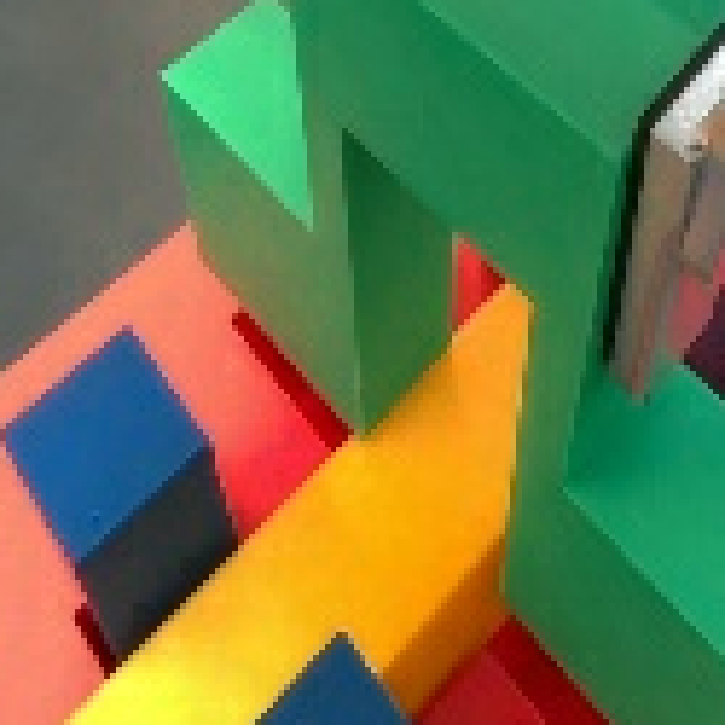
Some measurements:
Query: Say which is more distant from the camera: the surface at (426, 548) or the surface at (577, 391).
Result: surface at (426, 548)
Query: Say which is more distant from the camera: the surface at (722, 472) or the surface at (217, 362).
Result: surface at (217, 362)
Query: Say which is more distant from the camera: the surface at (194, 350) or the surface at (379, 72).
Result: surface at (194, 350)
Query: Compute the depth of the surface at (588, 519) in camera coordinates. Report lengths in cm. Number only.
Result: 14.5
